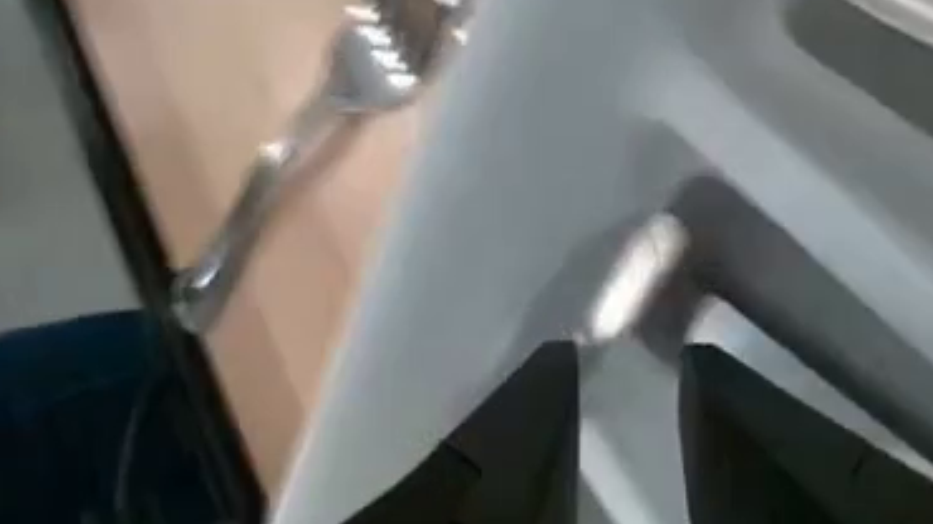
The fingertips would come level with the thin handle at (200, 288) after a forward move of fifteen centimetres.
